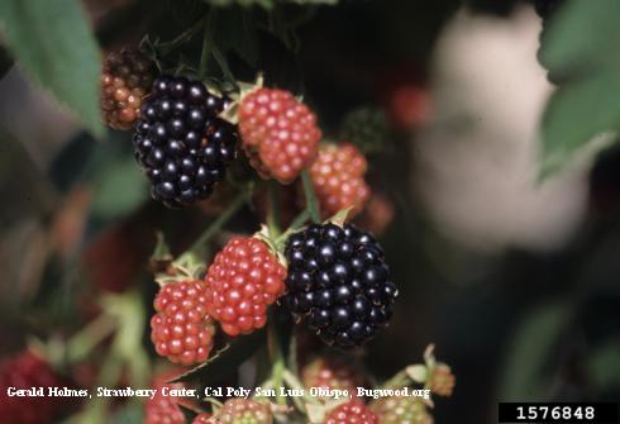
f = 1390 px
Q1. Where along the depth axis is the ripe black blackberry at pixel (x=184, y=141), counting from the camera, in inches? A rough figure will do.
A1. 11

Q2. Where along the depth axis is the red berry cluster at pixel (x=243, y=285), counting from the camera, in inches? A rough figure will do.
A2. 11

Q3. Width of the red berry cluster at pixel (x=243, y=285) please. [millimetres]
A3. 15

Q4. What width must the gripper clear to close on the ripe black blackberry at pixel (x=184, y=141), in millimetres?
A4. 20

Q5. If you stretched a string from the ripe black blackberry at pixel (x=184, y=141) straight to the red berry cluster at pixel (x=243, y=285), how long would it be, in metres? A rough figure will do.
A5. 0.03

